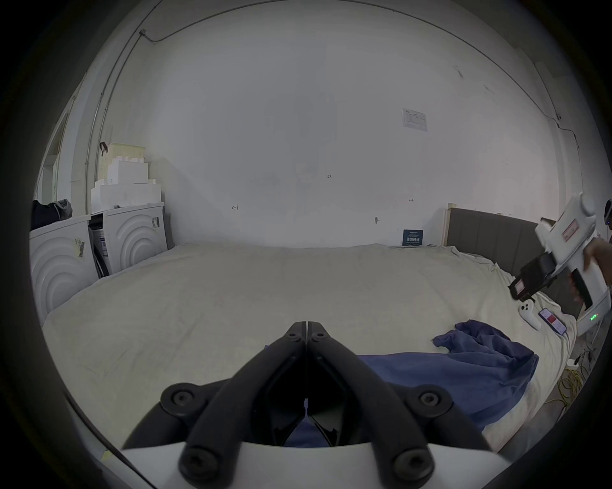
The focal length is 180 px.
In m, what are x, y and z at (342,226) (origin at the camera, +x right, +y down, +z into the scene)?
(0.238, -0.123, 1.193)

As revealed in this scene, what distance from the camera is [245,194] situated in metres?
1.160

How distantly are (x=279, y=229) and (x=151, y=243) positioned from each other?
0.936 metres

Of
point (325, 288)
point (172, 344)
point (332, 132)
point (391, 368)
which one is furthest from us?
point (332, 132)

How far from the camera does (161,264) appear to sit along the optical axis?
0.732m

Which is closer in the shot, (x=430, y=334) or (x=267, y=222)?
(x=430, y=334)

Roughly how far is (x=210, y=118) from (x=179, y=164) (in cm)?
42.5

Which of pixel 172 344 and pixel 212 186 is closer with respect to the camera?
pixel 172 344

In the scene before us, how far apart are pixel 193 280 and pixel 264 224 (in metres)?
0.676

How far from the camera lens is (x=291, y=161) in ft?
3.604

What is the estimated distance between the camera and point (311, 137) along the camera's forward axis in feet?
3.455

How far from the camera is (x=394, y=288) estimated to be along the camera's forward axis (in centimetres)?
58.2

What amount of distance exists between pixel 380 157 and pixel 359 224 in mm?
495

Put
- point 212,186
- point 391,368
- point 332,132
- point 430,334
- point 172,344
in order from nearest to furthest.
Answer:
1. point 391,368
2. point 172,344
3. point 430,334
4. point 332,132
5. point 212,186

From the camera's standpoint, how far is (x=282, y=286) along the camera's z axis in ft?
2.008

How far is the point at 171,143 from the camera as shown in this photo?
1053 millimetres

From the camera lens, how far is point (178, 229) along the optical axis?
123.3 cm

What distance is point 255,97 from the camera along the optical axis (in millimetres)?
973

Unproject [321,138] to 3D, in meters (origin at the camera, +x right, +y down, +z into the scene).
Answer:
(0.099, -0.698, 1.054)

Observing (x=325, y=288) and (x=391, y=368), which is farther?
(x=325, y=288)

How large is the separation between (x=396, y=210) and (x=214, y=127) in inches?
57.50

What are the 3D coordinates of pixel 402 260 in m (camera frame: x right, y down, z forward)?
(0.497, 0.079, 0.858)

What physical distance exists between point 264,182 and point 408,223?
41.28 inches
